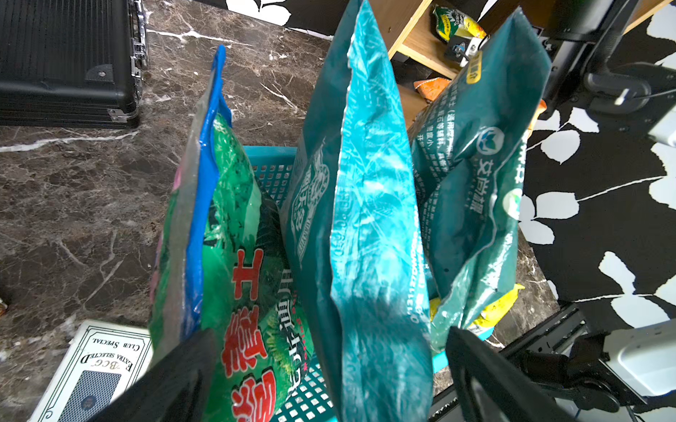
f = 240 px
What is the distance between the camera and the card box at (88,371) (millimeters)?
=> Roughly 206 mm.
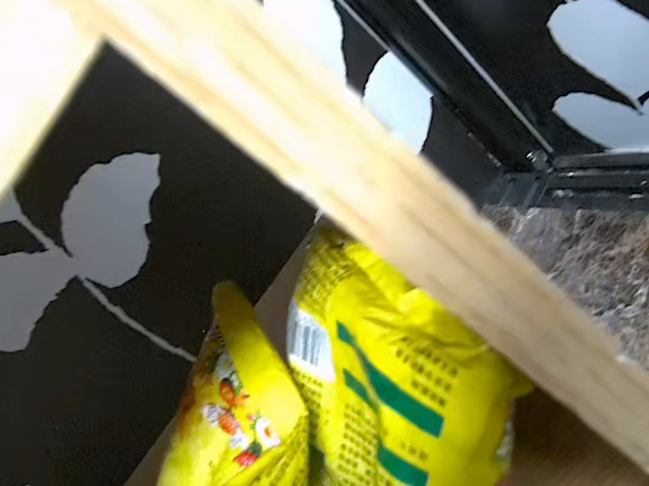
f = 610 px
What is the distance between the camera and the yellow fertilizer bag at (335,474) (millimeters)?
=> Roughly 143 mm.
